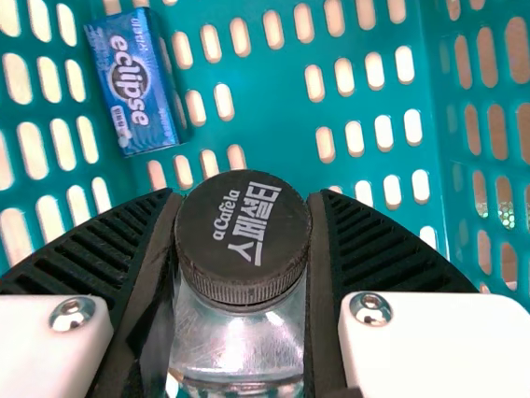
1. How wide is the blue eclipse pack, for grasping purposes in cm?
About 4cm.
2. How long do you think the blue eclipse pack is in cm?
About 8cm.
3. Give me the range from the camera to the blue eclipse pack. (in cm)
About 20cm.
